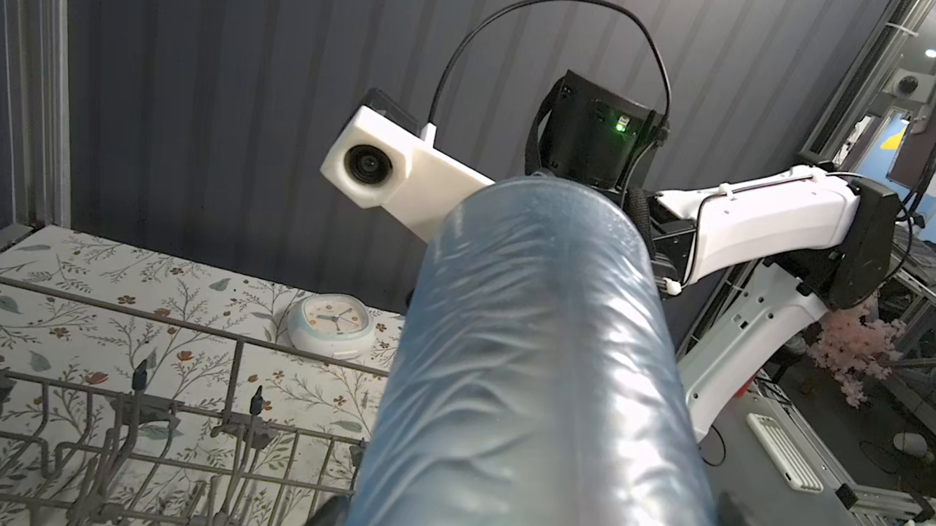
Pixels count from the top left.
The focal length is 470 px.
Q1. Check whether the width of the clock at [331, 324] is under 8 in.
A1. Yep

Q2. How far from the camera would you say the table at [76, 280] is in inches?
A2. 21.4

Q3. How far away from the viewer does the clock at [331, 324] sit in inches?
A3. 24.0

